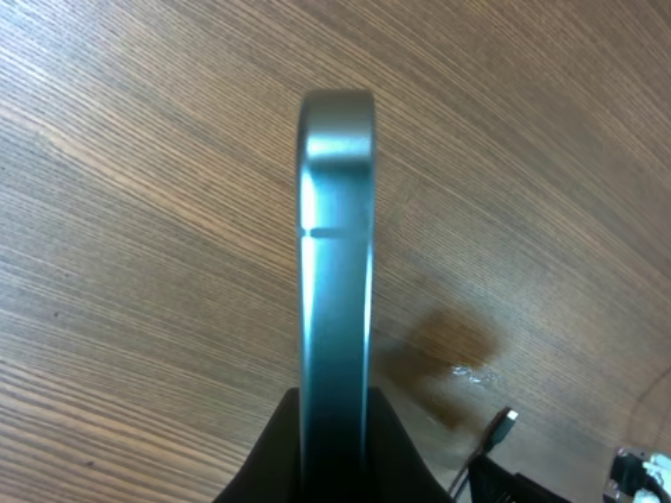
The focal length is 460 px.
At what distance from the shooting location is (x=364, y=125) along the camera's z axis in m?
0.061

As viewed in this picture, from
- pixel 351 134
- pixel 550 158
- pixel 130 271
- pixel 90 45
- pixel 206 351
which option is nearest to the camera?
pixel 351 134

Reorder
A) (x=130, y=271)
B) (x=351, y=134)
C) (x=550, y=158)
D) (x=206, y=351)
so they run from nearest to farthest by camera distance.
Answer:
1. (x=351, y=134)
2. (x=130, y=271)
3. (x=206, y=351)
4. (x=550, y=158)

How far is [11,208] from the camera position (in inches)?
9.68

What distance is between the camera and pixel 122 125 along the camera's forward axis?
0.250 meters

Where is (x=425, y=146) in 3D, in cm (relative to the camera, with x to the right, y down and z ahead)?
(6.0, -7.0, 29.9)

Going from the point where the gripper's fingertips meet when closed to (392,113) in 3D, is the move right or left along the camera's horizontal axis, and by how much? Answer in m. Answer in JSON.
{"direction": "right", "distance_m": 0.037}

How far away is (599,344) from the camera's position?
1.270ft

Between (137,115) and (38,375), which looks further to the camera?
(38,375)

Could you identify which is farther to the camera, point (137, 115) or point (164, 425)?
point (164, 425)

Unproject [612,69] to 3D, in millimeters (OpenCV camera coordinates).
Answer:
(199, -131, 322)

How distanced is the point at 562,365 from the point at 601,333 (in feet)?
0.145

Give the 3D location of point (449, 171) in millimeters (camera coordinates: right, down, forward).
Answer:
(78, -55, 309)

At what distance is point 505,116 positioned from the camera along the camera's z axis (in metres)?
0.309

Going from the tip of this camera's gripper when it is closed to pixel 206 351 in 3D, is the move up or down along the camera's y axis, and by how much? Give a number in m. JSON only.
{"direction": "down", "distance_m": 0.031}

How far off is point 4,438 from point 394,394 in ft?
0.847

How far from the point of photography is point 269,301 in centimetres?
29.8

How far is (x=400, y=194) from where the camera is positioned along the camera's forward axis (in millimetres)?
304

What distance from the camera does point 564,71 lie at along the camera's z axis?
1.025ft

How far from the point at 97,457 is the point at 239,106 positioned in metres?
0.244

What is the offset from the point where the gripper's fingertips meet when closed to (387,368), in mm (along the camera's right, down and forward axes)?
(40, 53, 241)

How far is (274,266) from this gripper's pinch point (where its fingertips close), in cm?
20.3

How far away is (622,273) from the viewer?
1.225 ft

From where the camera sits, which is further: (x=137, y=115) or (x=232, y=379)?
(x=232, y=379)

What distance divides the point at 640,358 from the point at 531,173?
8.55 inches

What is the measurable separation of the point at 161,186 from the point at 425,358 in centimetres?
22.1

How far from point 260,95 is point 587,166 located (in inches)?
9.65
